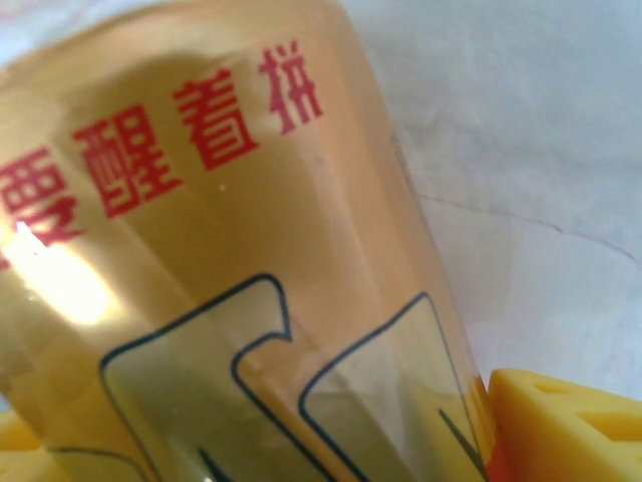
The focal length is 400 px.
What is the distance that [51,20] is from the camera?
0.077 metres

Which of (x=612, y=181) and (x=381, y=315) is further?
(x=612, y=181)

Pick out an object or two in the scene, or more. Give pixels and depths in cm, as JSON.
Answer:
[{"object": "gold-labelled bottle", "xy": [232, 281], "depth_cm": 5.6}]

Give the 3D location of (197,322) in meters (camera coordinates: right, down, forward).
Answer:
(-0.017, 0.011, 0.055)

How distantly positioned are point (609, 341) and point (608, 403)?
40 millimetres

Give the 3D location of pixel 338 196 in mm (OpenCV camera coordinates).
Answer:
(4, -7, 63)

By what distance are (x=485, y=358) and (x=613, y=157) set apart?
0.059 meters

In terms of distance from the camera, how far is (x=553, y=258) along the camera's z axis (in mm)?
95

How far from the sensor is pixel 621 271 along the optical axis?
0.096 m

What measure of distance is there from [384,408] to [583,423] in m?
0.034

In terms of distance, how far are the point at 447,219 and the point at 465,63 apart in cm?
3.4

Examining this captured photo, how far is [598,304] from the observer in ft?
0.326

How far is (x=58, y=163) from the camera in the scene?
0.052m

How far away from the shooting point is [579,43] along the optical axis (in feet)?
0.254

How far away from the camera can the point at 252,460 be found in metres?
0.056

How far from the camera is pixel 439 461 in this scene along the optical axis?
2.56 inches

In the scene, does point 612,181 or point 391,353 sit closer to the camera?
point 391,353
